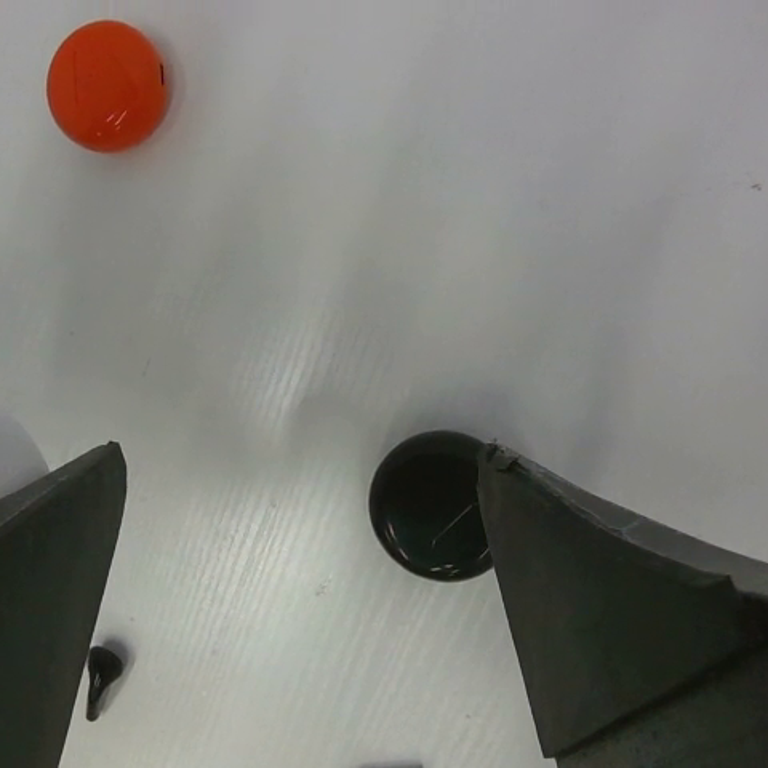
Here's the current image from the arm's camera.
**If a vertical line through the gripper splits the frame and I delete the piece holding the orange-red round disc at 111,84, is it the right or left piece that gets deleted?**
Left

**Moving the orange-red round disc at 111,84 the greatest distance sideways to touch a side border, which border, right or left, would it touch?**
Right

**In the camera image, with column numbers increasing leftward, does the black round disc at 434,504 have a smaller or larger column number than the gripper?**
Smaller

